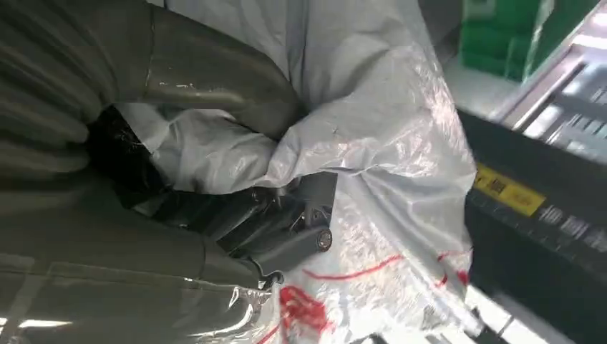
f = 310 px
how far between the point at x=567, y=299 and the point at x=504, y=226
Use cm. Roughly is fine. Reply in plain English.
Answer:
roughly 6 cm
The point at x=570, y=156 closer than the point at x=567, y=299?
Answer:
nope
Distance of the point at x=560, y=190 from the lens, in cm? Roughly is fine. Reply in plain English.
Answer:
Roughly 27 cm from the viewpoint.
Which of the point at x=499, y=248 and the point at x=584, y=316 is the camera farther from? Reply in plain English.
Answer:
The point at x=499, y=248 is further.
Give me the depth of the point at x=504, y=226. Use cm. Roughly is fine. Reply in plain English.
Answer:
Roughly 27 cm.
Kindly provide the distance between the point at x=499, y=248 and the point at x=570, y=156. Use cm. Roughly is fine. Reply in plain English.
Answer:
Somewhere around 12 cm.
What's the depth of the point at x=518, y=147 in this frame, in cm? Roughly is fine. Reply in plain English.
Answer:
Maybe 30 cm.
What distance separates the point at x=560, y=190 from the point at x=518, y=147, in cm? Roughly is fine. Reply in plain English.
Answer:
Somewhere around 5 cm.
